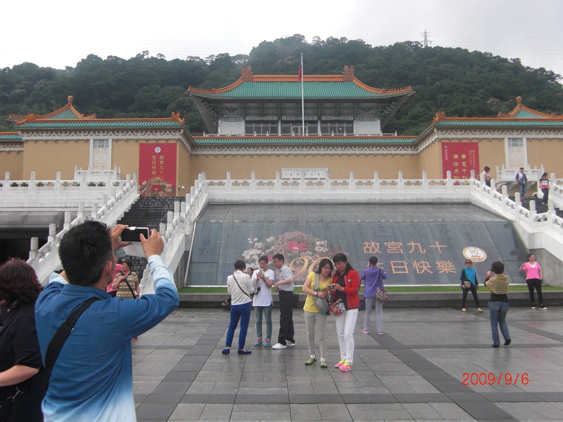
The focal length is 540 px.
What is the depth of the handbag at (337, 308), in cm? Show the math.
Edge pixels: (339, 299), (339, 315)
Real size: about 23.2 cm
Size in the image = 315 - 299 = 16 px
Depth = focal length * real size / size in the image = 540 * 23.2 / 16 = 783.0 cm
